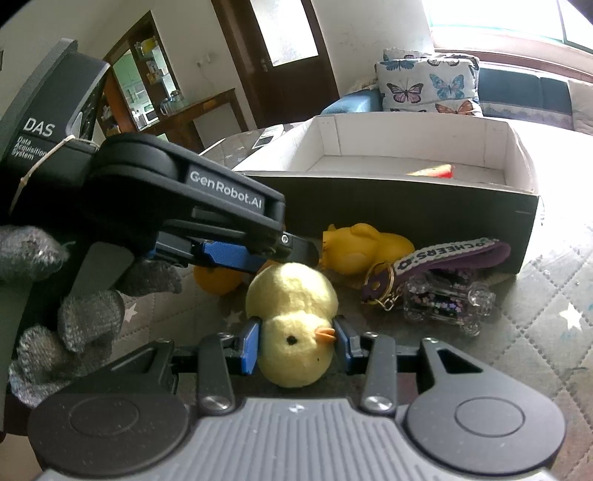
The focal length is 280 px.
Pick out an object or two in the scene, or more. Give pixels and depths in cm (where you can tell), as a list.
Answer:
- small yellow duck [363, 248]: 18.9 cm
- clear charm [445, 300]
- plush chick [293, 296]: 13.3 cm
- purple keychain strap [445, 255]: 15.2 cm

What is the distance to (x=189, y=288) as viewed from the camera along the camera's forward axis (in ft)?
0.86

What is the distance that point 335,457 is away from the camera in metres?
0.04

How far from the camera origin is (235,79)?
82.42 inches

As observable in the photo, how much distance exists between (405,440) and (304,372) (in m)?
0.08

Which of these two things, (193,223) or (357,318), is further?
(357,318)

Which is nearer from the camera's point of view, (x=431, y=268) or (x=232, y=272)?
(x=431, y=268)

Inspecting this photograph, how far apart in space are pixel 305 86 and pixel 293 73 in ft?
0.55

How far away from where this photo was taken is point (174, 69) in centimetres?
219.3

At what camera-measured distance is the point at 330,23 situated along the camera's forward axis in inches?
56.89

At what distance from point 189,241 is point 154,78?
11.860 feet

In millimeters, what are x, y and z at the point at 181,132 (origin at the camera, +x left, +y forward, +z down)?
(1223, 2548, -1320)

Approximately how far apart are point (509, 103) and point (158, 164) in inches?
77.26

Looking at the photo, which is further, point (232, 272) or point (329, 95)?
point (329, 95)

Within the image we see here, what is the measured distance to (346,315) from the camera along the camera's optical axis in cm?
19.1

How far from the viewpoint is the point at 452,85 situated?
1130mm

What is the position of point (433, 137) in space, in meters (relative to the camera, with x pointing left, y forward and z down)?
(-0.175, 0.297, -0.152)

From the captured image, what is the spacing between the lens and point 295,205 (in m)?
0.25
